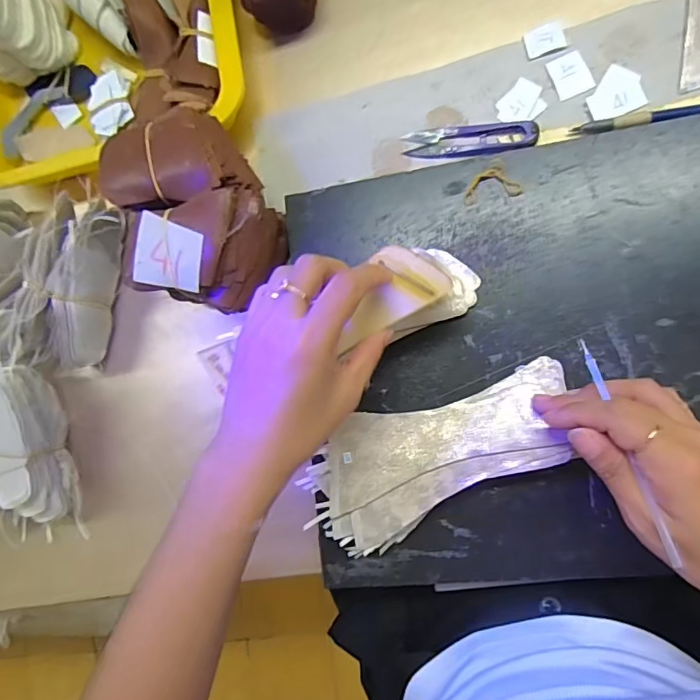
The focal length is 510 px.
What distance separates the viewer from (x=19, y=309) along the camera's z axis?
39.5 centimetres

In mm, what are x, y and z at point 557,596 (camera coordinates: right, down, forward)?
(152, 180, 359)

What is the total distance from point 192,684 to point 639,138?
448mm

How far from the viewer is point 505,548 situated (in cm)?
34.7

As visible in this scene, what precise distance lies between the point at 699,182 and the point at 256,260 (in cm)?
30.7

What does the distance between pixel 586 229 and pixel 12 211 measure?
1.542ft

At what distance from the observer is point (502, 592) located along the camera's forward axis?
1.237ft

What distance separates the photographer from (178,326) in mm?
440

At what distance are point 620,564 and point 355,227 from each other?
29.8 centimetres

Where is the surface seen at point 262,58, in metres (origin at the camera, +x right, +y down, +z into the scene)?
(-0.074, -0.245, 0.439)

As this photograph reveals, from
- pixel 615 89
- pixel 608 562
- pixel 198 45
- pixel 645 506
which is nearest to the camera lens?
pixel 645 506

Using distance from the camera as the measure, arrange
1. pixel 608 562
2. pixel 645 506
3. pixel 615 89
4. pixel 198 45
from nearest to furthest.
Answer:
pixel 645 506
pixel 608 562
pixel 615 89
pixel 198 45

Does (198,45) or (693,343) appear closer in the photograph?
(693,343)

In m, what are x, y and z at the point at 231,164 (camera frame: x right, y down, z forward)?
(-0.083, -0.131, 0.367)

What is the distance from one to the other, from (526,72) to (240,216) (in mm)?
243

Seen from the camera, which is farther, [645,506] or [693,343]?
[693,343]

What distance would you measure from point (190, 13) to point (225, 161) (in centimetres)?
15.6

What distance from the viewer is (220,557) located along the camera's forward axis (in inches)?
10.65

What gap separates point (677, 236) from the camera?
33.8cm

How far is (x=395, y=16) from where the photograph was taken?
422 millimetres

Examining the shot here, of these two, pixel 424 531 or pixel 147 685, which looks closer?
pixel 147 685

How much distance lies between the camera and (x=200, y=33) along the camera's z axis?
0.421 meters

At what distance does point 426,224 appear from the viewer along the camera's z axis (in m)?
0.378
